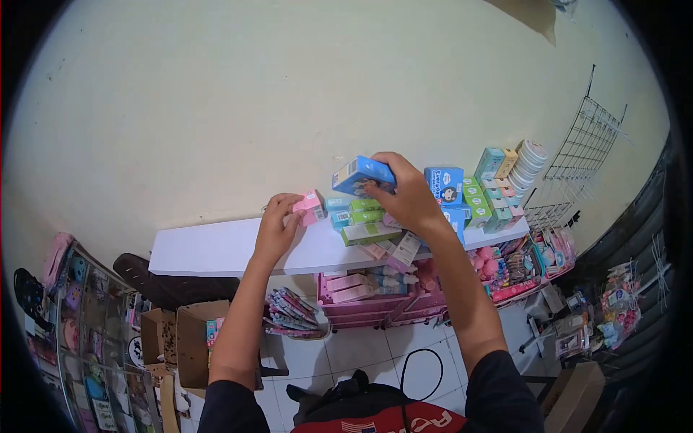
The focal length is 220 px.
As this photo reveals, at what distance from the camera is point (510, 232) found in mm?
487

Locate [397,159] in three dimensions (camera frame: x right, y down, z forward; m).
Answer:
(0.080, -0.075, 0.308)

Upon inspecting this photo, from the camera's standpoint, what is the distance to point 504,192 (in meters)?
0.451

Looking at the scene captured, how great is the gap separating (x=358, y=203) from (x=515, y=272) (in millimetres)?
881

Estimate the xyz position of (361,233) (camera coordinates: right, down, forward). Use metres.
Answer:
(0.040, 0.044, 0.447)

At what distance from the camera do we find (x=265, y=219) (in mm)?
416

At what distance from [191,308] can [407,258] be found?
940 mm

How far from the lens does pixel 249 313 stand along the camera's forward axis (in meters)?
0.328

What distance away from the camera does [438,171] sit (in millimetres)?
447

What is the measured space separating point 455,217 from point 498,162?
0.623 ft

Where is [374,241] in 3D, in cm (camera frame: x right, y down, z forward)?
(7.0, 6.3, 47.0)

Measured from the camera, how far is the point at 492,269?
58.5cm

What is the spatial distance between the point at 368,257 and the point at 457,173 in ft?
0.941

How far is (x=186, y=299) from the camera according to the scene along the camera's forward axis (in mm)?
831

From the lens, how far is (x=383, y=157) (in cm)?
32.1

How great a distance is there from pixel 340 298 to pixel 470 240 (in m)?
0.387

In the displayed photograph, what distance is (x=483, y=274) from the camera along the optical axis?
626mm
